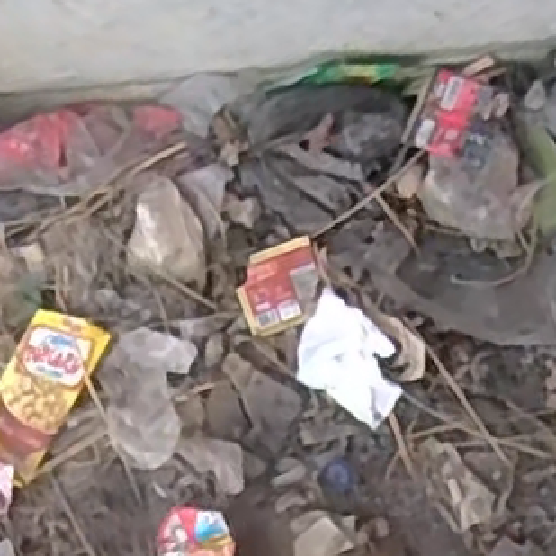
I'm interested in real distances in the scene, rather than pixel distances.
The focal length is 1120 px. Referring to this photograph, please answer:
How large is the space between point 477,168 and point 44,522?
1.811 ft

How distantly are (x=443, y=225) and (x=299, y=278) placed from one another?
15.8 centimetres

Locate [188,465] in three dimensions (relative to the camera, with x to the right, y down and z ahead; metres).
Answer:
(-0.089, 0.185, 1.102)

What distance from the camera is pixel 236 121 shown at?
1160 mm

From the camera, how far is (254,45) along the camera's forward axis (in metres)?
1.066

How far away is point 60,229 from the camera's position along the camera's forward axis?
1.136 metres

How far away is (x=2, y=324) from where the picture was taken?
113.3cm

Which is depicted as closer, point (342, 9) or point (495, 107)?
point (342, 9)

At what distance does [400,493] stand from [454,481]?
5.4 centimetres

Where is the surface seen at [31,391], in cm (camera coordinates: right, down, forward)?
(-24.1, 11.1, 109.4)

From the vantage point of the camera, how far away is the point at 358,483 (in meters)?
1.087

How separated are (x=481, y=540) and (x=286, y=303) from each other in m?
0.298

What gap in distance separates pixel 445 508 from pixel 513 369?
0.161 m

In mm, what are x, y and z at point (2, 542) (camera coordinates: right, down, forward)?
(-266, 256, 1082)

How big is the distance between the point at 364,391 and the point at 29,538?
0.355m

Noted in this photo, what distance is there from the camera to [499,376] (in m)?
1.127

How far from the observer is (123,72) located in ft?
3.620

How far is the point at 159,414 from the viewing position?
3.479 ft

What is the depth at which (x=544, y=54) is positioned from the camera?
1.145 metres
